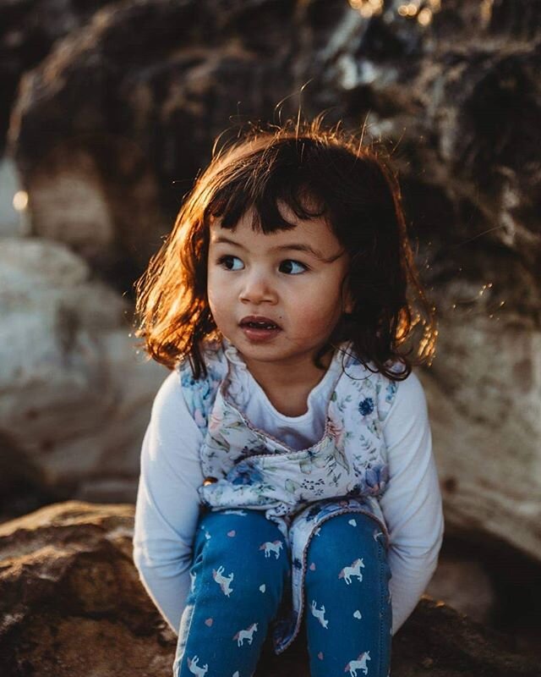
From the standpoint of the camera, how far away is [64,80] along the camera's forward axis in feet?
12.8

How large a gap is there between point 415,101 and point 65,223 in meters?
2.12

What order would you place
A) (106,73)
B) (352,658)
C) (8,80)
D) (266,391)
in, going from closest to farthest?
1. (352,658)
2. (266,391)
3. (106,73)
4. (8,80)

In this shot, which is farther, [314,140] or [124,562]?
[124,562]

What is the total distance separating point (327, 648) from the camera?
1677mm

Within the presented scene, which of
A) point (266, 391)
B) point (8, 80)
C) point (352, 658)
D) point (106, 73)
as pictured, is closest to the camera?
point (352, 658)

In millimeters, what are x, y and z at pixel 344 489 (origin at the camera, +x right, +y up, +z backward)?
(171, -348, -1911)

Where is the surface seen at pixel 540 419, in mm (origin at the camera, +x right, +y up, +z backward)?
(878, -262, -2693)

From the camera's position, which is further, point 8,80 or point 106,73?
point 8,80

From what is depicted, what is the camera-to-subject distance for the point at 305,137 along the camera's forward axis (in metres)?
1.88

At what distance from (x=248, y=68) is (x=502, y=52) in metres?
1.40

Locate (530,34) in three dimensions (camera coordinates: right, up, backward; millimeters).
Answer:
(722, 844, -2301)

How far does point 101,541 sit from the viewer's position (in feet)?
7.45

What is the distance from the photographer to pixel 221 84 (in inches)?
139

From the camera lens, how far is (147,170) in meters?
3.88

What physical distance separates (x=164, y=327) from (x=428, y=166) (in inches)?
45.5

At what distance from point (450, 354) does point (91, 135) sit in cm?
204

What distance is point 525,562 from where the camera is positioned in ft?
9.51

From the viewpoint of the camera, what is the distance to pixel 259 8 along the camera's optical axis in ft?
11.9

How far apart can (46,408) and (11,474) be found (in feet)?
1.59

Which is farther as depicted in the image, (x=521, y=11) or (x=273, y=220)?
(x=521, y=11)

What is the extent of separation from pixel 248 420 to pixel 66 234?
8.44ft

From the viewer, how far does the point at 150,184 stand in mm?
3914
